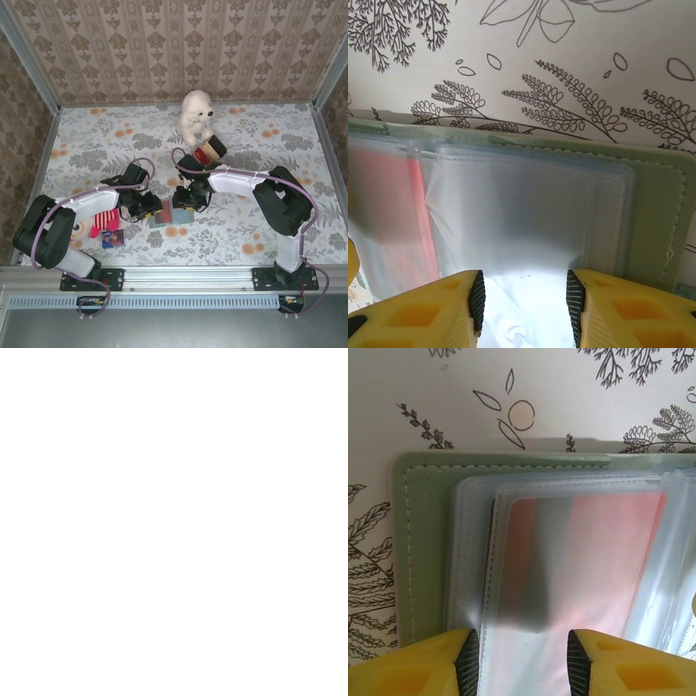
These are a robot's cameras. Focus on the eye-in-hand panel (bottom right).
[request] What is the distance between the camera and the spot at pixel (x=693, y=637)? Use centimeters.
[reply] about 16.6 cm
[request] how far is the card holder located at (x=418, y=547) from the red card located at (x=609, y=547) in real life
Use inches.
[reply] about 2.4 in
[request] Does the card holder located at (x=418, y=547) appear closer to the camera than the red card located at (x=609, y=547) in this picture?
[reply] yes
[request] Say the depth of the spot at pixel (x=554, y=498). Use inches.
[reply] about 3.6 in
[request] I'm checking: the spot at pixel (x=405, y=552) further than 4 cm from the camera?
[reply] yes
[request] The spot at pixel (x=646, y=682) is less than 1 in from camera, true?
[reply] no
